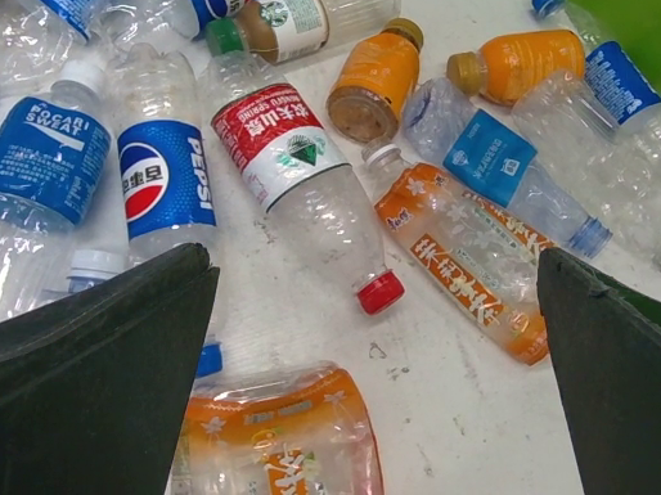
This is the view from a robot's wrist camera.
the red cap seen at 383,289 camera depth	383 millimetres.
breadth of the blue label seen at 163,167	53 millimetres.
